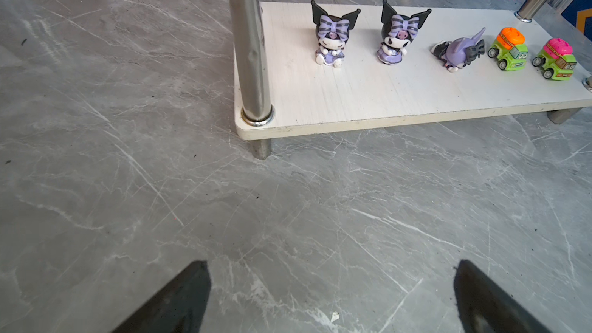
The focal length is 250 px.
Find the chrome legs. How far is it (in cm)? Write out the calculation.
Position in the image: (249, 26)
Opposite edges: (231, 18), (260, 14)
Size in the image = √((260 - 231)² + (18 - 14)²) = 29 px
True size ≈ 1.8 cm
Distance = focal length × true size / size in the image = 250 × 1.8 / 29 = 15.5 cm
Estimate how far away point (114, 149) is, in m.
0.265
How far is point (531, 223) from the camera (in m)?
0.300
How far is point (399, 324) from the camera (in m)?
0.222
